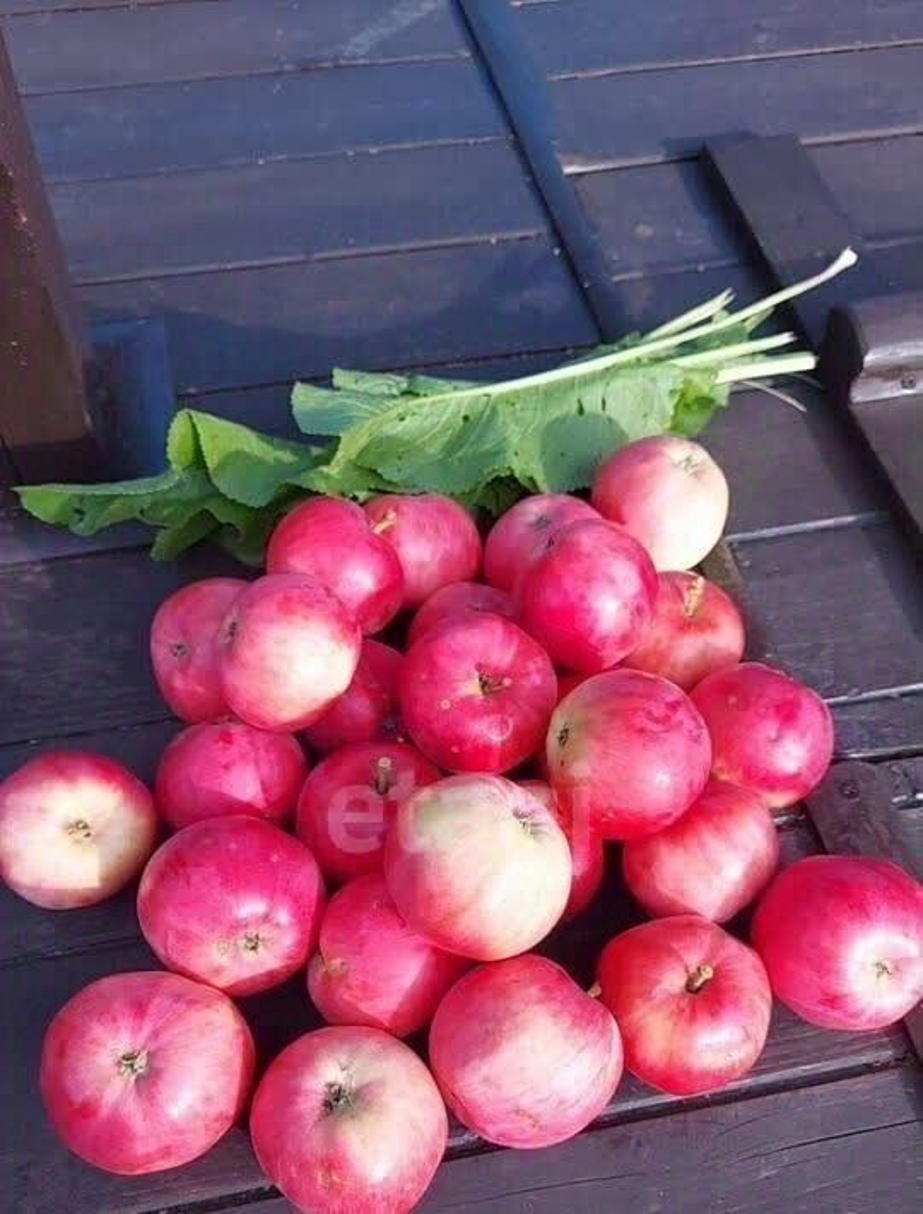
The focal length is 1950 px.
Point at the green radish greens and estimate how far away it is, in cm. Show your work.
Pixel: (441, 435)
Edges: (38, 517), (852, 264)
Apparent size = sqrt((852 - 38)^2 + (517 - 264)^2) = 852 px
True size ≈ 39.0 cm
Depth = focal length * true size / apparent size = 1950 * 39.0 / 852 = 89.3 cm
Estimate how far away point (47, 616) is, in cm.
88.4
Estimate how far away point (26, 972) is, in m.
0.777
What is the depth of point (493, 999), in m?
0.713
